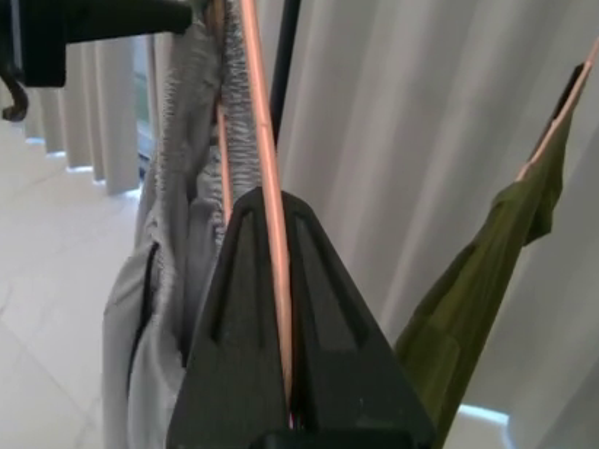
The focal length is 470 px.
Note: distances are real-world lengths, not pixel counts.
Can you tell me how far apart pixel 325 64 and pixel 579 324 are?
86.4cm

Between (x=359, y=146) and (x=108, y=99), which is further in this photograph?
(x=108, y=99)

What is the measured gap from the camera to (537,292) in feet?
3.879

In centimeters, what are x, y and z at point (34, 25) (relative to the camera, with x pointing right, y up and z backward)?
(-12.9, 9.8, -21.0)

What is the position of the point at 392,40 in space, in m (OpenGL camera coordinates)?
(0.218, 0.441, -1.152)

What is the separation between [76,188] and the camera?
2009 millimetres

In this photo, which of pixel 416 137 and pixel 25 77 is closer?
pixel 25 77

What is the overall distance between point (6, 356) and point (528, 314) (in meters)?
1.396

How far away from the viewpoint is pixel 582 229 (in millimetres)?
1076

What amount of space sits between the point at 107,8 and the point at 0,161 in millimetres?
2297

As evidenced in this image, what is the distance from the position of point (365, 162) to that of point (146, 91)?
1.026m

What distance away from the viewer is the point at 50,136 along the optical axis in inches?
86.33

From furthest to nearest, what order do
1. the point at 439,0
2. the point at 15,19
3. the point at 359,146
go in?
the point at 359,146, the point at 439,0, the point at 15,19

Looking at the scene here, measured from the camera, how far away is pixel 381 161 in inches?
50.71

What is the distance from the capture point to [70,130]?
2045 mm

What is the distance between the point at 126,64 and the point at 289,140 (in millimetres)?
810

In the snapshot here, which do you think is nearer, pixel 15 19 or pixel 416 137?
pixel 15 19

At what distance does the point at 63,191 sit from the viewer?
6.469 feet

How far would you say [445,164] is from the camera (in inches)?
46.45

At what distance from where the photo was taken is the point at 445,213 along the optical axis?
122.0 cm

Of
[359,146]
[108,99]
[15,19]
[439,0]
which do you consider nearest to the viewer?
[15,19]

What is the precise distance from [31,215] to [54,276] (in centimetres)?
41.9

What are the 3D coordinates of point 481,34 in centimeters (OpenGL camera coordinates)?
(37.6, 39.8, -103.0)
